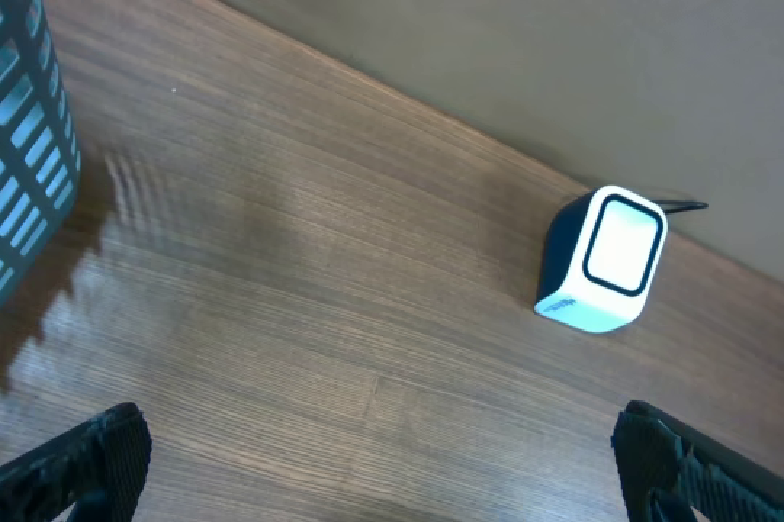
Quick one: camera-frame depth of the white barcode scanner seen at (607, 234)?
42.6cm

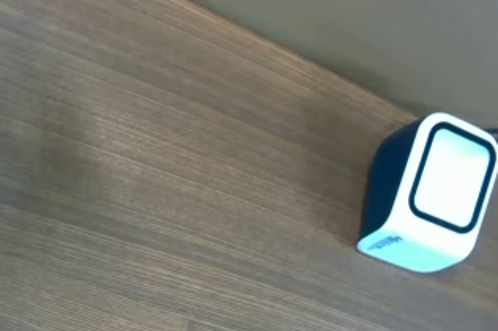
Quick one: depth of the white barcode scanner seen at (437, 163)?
42.8cm

